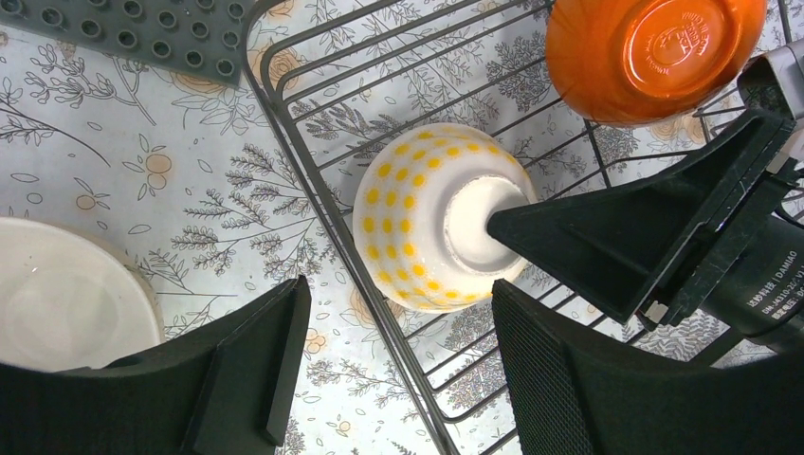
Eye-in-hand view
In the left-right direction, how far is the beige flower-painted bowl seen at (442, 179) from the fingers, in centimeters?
2.1 to the right
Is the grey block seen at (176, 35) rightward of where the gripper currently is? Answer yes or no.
No
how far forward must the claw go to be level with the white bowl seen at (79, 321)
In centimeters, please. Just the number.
2.5
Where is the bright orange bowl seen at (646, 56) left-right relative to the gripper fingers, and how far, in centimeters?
13.0 to the right
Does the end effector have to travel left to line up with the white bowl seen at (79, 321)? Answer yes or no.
Yes
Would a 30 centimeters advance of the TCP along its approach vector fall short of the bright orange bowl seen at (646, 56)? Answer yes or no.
No
